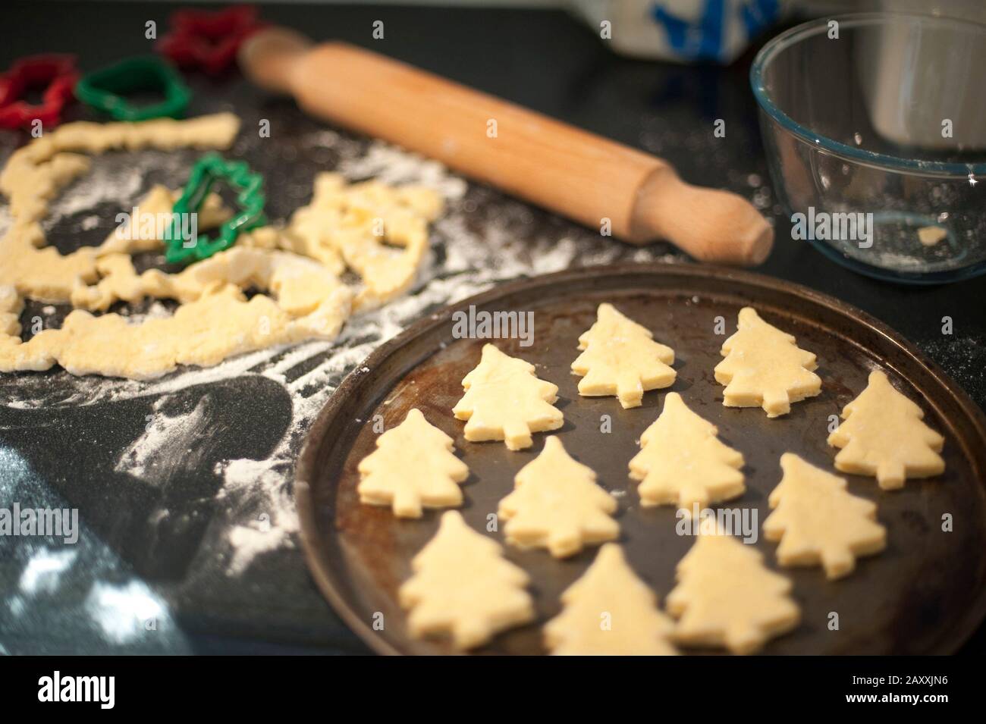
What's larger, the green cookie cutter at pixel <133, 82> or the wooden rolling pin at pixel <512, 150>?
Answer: It'd be the wooden rolling pin.
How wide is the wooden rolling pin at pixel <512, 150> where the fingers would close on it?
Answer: Maybe 4.8 cm.
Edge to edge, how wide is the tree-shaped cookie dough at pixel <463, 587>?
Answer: Maybe 5.4 cm.
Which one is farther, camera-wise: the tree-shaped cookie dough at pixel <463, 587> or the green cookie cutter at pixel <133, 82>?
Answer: The green cookie cutter is more distant.
